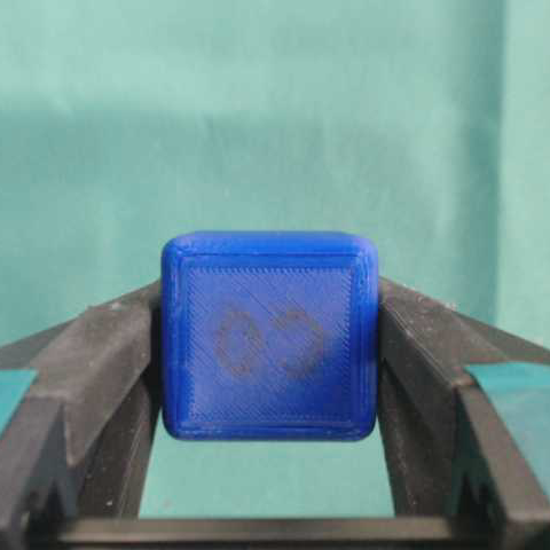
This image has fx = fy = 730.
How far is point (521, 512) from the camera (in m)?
0.074
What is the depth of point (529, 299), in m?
0.275
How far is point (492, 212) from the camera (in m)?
0.276
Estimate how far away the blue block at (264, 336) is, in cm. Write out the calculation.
True size ≈ 3.9 cm
Opposite edges: (162, 336), (376, 336)
Size in the image = 376 - 162 = 214 px
Depth = focal length * true size / size in the image = 730 * 3.9 / 214 = 13.3 cm
